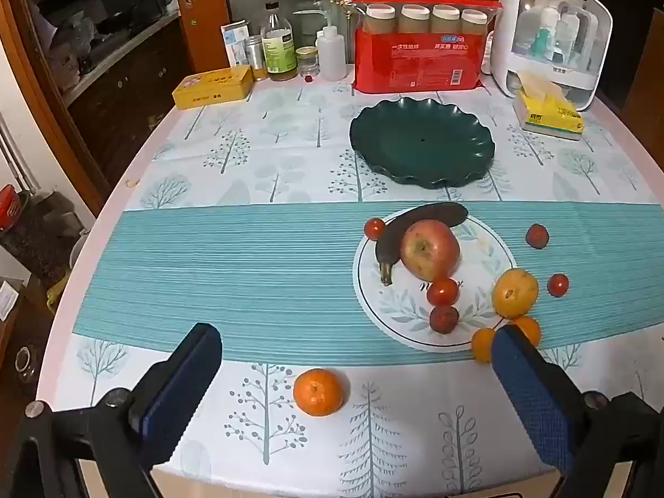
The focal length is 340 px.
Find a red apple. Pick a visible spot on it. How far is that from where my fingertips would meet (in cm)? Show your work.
Where the fingertips would meet: pixel (351, 321), depth: about 13.1 cm
Red apple: pixel (430, 249), depth: about 34.9 cm
Forward = object depth - fingertip depth = 34.9 - 13.1 = 21.8 cm
Right of the fingertips: about 8.2 cm
Down from the fingertips: about -1.9 cm
Straight-line distance = sqrt(forward^2 + right^2 + down^2) = sqrt(21.8^2 + 8.2^2 + (-1.9)^2) = 23.4 cm
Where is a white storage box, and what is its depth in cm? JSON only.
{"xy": [554, 35], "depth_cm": 58.6}
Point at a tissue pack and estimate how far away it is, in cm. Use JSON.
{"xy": [549, 112], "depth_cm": 54.7}
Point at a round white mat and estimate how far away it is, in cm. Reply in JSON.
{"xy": [486, 254], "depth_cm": 40.8}
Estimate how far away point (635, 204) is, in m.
0.457
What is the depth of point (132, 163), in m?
0.574
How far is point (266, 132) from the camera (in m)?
0.600
